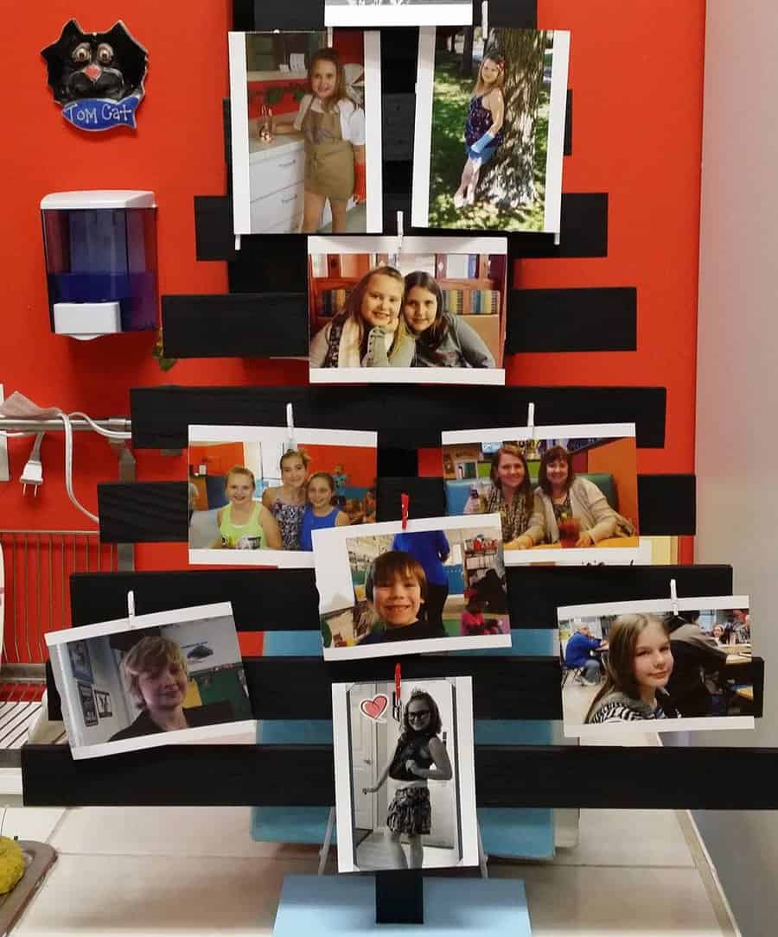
Compared with the printed photograph located at (153, 681), is point (105, 77) closer to the camera?
Answer: No
Work out how far the photo of girl in tan overalls located at (329, 142) is from the camera's viewpoint. (in m) Roughly is fine. Number only.
Answer: 1.3
How far does the camera sit from the photo of two women at table located at (547, 486) (m)? Roughly is fine. Number only.
Answer: 1.3
